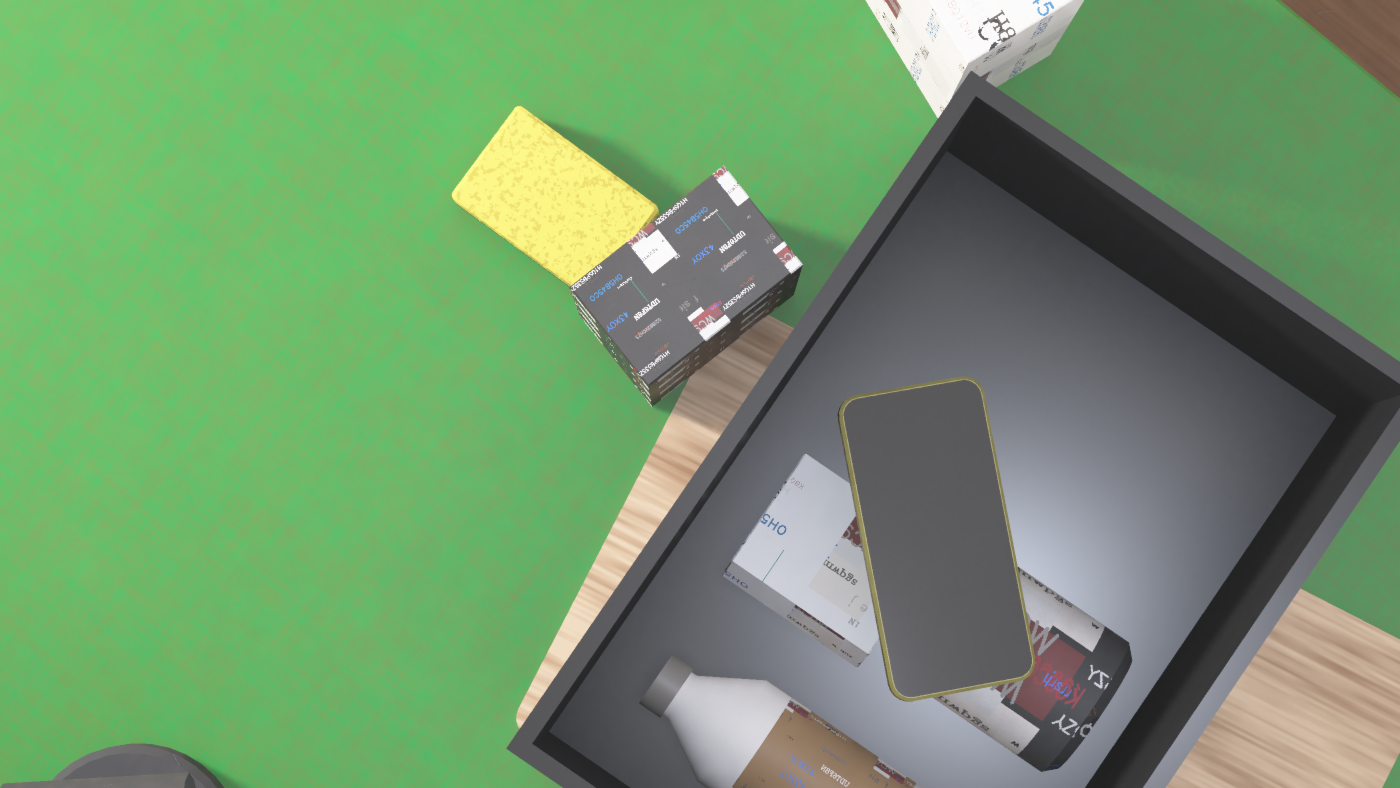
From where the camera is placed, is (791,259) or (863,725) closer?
(791,259)

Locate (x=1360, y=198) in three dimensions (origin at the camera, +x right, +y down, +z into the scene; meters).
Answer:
(0.342, -0.101, 2.094)

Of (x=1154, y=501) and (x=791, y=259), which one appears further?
(x=1154, y=501)

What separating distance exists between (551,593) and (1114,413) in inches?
11.98

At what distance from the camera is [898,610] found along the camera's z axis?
1.985 metres

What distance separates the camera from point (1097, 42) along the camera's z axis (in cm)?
209.8

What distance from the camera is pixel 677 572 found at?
2.079 m

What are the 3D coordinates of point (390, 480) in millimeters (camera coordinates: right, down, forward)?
(-160, 45, 2084)

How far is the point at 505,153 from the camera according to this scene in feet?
6.774

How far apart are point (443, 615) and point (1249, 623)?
1.435 ft

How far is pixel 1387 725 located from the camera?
6.809ft

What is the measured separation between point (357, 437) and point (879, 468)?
0.925 ft

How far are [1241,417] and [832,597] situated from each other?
0.774 ft

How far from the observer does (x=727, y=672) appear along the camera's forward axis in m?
2.076

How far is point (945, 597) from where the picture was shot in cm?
198.8

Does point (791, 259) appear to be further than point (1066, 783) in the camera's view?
No

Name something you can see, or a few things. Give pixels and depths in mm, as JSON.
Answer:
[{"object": "phone", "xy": [936, 538], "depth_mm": 1991}, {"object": "box", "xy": [687, 286], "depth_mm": 1914}]

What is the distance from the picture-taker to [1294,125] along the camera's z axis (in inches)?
82.51
